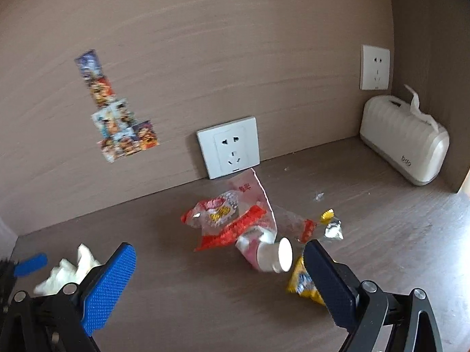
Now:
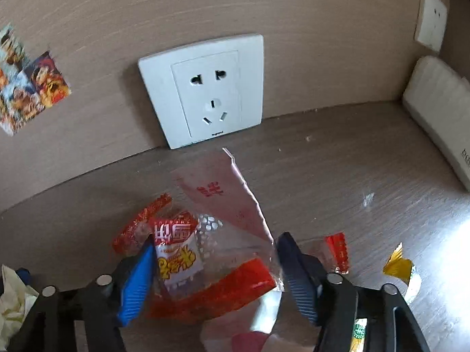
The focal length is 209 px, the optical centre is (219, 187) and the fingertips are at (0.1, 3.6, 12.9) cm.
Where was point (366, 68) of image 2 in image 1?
[323, 120]
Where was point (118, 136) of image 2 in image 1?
[180, 170]
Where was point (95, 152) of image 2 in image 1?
[165, 178]
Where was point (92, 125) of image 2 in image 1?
[167, 163]
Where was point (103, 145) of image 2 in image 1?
[172, 174]
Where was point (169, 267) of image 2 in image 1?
[217, 216]
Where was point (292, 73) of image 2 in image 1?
[275, 133]
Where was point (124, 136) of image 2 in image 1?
[184, 170]
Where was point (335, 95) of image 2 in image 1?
[305, 141]
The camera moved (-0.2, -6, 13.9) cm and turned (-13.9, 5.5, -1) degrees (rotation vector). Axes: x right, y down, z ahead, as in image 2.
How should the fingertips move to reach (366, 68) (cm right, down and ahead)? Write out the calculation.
Same point in image 1: (323, 120)
Lens distortion: too large to triangulate
Depth by eye ≈ 14.8 cm
Right of the camera ≈ 15.2 cm
Down from the camera ≈ -12.3 cm
Offset = (right, down, depth) − fingertips = (15.2, -12.3, 14.8) − (0.1, 3.6, 12.9) = (15.1, -15.9, 1.9) cm
Between the fingers? no
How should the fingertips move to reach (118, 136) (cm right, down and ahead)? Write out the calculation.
Same point in image 1: (180, 170)
Lens distortion: too large to triangulate
Depth by eye ≈ 15.7 cm
Right of the camera ≈ -8.5 cm
Down from the camera ≈ -4.3 cm
Offset = (right, down, depth) − fingertips = (-8.5, -4.3, 15.7) − (0.1, 3.6, 12.9) = (-8.6, -7.9, 2.8) cm
Between the fingers? no
